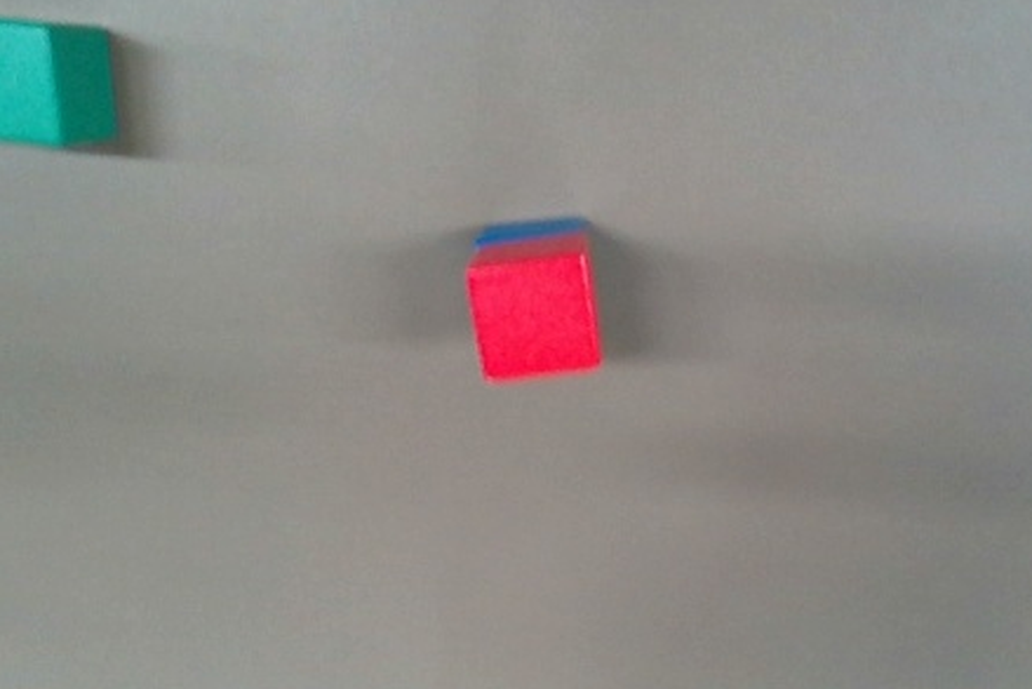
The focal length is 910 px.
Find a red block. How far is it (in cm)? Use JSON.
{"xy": [527, 285], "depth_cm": 36.7}
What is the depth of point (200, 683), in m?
0.551
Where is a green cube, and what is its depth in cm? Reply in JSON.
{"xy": [22, 81], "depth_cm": 37.9}
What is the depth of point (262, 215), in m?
0.448
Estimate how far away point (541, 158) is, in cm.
43.8
